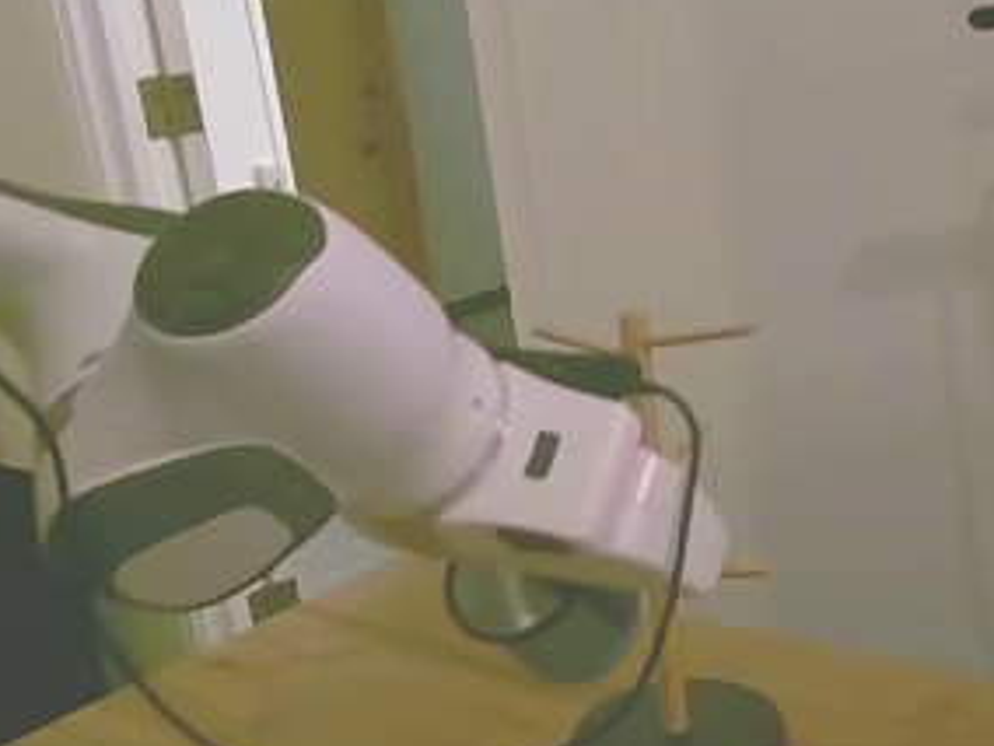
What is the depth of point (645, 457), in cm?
58.0
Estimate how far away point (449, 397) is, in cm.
53.5
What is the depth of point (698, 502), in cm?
59.5
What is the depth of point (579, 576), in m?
0.636
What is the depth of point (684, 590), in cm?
59.5
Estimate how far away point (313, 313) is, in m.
0.473
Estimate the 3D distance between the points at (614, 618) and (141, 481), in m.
0.288
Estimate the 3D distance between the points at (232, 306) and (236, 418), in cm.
4.7
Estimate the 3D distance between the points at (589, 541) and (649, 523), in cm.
3.5
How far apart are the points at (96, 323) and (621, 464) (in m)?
0.217
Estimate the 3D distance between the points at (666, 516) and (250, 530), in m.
0.172
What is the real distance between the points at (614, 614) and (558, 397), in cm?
17.4
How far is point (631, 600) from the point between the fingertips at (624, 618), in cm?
2.1
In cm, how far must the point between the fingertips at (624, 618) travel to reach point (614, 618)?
3.5
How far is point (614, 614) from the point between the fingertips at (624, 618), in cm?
3.9
